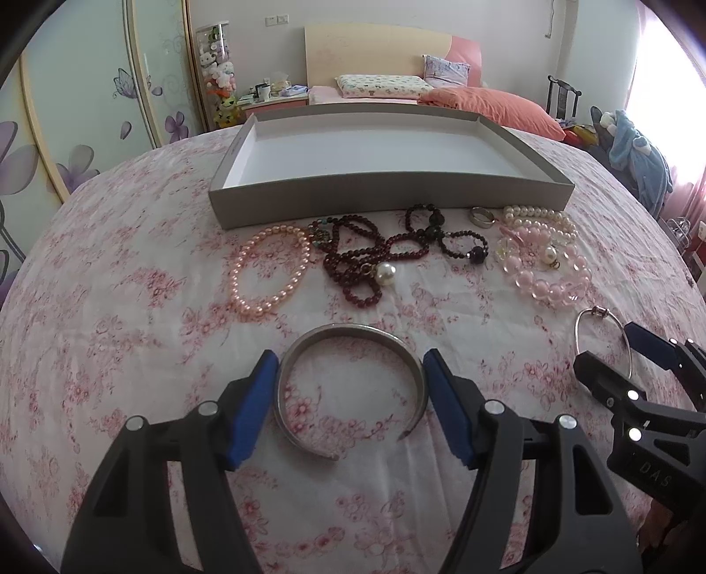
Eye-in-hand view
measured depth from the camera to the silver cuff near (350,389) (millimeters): 115
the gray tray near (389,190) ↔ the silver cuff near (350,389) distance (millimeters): 130
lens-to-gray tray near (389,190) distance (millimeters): 176
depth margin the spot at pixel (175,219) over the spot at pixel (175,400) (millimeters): 89
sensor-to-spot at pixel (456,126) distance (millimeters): 315
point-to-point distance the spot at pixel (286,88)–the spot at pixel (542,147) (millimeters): 1878
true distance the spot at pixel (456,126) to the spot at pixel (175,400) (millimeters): 424
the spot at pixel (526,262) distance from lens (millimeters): 166
